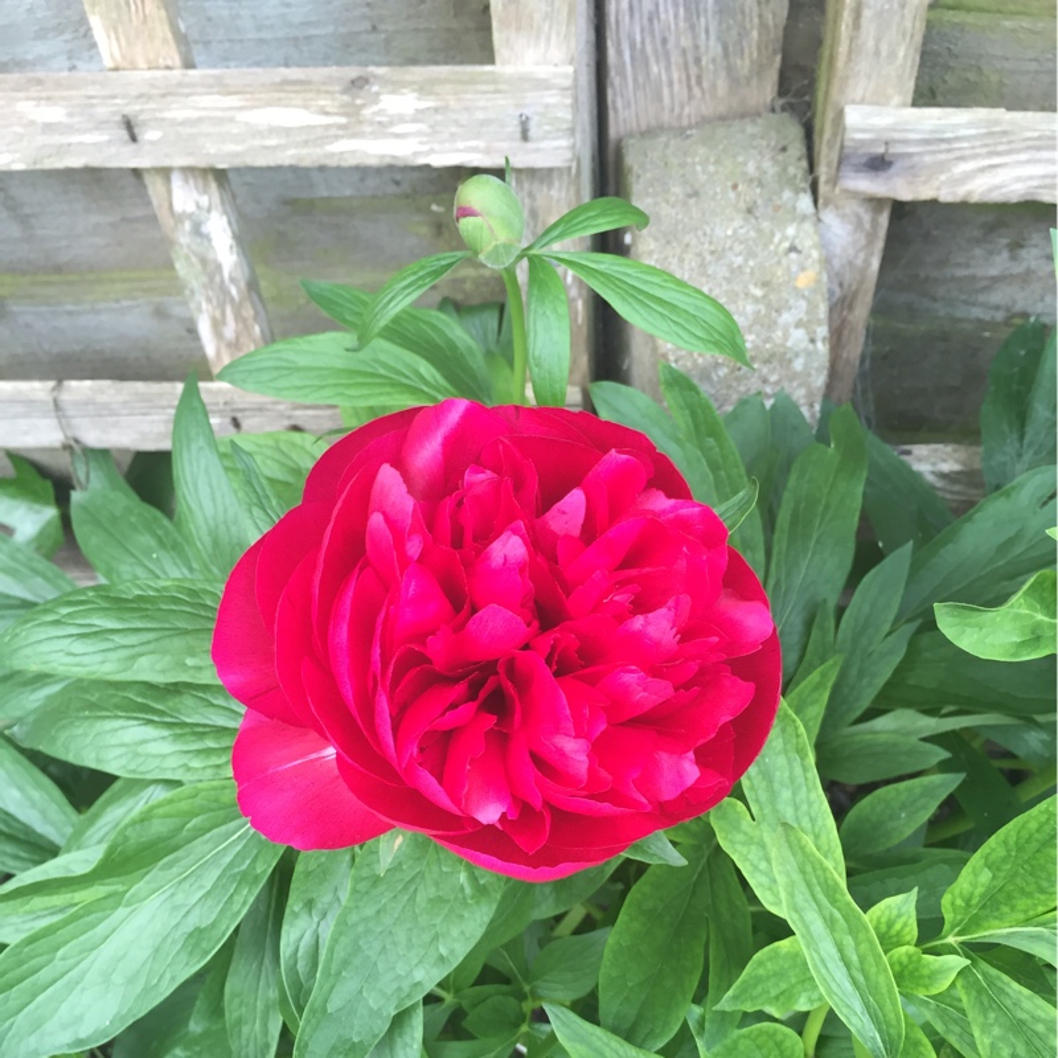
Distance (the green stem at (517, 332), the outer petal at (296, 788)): 0.177 m
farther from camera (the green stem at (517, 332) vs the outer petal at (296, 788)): the green stem
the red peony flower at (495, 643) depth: 0.298 m
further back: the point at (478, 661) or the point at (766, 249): the point at (766, 249)
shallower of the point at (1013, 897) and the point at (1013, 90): the point at (1013, 897)
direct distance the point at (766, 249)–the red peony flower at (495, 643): 0.266 m
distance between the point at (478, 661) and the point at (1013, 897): 0.150 m
